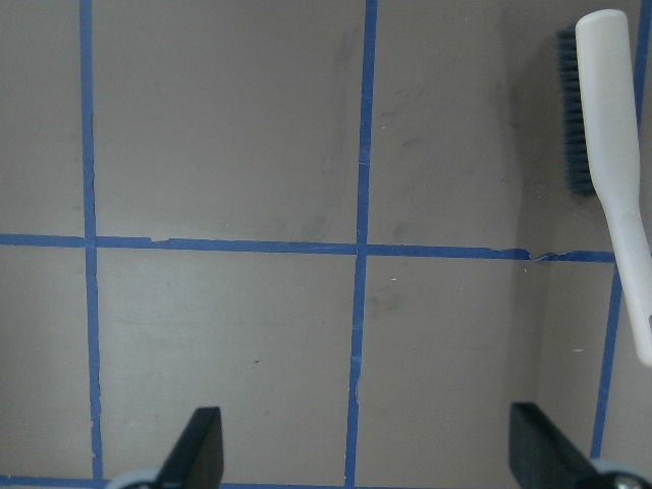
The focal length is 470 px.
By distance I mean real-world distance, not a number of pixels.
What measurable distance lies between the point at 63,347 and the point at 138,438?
11.2cm

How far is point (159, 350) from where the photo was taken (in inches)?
17.39

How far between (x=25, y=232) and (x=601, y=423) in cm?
57.1

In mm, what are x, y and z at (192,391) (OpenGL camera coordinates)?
(-133, -143, -448)

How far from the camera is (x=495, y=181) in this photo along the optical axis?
1.389 ft

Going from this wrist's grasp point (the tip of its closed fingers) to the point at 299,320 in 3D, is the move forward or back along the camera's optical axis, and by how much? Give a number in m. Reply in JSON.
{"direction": "forward", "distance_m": 0.279}

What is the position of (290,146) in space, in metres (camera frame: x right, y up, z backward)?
(-0.036, 0.084, -0.417)

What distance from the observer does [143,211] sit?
1.386ft

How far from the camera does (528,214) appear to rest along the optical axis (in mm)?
428

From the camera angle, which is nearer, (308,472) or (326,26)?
(326,26)

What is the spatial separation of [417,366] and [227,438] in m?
0.195

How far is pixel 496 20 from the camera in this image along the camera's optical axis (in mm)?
403

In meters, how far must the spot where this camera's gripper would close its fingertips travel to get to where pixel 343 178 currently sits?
0.286

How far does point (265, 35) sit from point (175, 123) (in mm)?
109

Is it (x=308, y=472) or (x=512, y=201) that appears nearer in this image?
(x=512, y=201)

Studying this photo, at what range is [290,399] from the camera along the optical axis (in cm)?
45.0

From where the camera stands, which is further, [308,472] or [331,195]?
[308,472]

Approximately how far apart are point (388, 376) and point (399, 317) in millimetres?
59

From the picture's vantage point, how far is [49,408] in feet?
1.471

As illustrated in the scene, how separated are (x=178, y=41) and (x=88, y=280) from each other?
0.229 m

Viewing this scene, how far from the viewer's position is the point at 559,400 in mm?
453

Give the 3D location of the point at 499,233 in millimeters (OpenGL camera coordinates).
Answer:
(153, 7, -430)

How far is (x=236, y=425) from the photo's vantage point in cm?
45.3

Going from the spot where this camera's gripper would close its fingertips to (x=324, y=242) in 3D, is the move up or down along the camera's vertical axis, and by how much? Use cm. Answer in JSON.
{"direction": "up", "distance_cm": 5.9}

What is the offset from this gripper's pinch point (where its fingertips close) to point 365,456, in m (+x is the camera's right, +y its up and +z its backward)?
(0.022, -0.150, -0.299)
